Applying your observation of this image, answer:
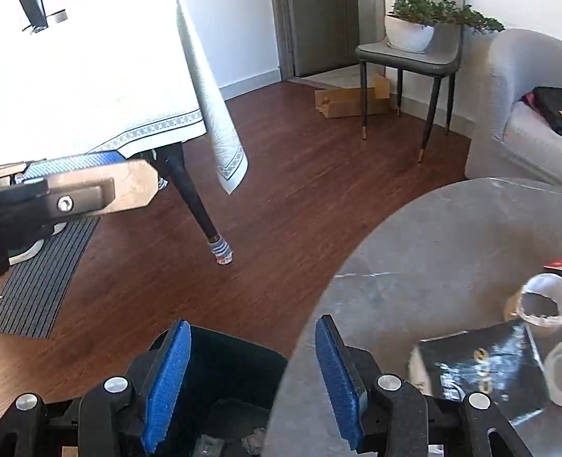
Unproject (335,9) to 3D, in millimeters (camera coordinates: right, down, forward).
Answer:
(480, -1771, 2091)

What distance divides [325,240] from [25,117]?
0.82 meters

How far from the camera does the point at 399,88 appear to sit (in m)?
1.49

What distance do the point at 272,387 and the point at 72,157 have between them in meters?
0.47

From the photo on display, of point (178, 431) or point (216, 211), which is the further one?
point (216, 211)

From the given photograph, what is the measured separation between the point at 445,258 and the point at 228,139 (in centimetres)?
49.3

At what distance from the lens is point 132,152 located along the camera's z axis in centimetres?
52.1

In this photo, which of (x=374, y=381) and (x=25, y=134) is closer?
(x=374, y=381)

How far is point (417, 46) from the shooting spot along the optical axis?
3.573ft

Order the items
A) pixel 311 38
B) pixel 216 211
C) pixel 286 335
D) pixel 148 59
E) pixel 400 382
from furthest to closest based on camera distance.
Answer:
pixel 311 38 > pixel 216 211 > pixel 286 335 > pixel 148 59 > pixel 400 382

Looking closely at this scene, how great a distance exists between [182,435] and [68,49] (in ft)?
2.35

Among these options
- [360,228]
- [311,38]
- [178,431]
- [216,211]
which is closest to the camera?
[178,431]

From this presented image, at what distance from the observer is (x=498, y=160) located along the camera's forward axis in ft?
2.71

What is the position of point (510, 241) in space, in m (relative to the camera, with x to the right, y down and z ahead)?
(0.183, 0.008, 0.203)

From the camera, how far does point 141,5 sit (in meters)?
0.39

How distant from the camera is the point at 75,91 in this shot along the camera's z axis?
0.39 metres

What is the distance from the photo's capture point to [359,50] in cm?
115.8

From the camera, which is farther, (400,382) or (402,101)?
(402,101)

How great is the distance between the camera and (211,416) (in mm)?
567

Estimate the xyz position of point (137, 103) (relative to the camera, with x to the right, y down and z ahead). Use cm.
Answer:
(-24.2, -21.8, 47.7)

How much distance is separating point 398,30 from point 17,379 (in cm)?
184.9

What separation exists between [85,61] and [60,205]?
1.496ft

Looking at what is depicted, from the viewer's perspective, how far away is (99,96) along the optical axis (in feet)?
1.40
